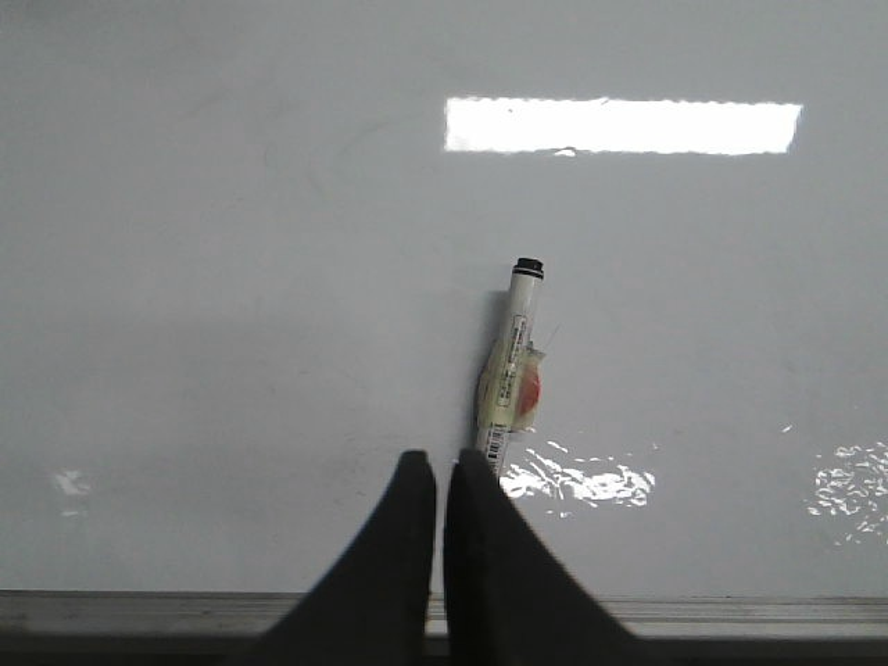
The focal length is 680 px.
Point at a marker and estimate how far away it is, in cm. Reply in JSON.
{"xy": [509, 378], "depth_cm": 32.2}
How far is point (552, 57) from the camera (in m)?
0.38
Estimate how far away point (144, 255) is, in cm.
34.1
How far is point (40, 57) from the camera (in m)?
0.35
